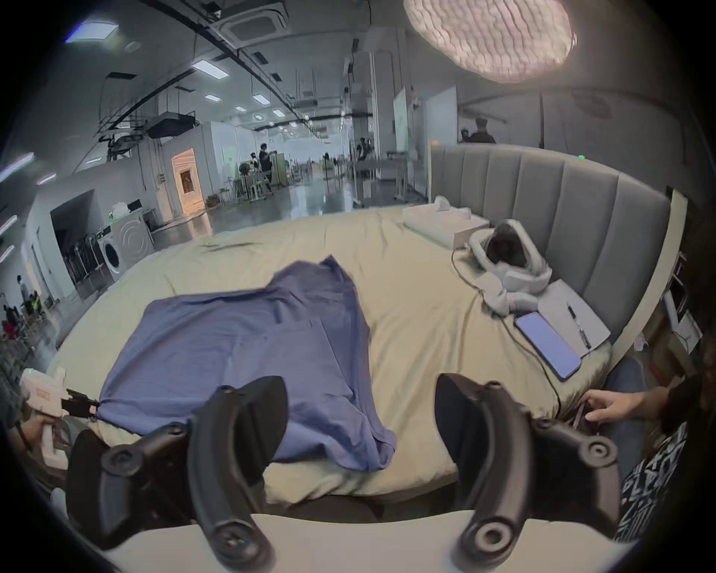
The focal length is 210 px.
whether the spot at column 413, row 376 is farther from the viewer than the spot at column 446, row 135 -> No.
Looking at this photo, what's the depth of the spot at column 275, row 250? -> ~28.4 inches.
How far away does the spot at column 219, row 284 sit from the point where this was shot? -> ~21.7 inches.
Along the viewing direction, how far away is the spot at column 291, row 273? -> ~19.9 inches.
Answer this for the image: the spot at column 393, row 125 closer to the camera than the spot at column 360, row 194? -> No.
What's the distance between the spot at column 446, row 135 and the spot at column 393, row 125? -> ~133.2 inches.
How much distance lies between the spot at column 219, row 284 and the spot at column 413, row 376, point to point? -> ~22.8 inches.
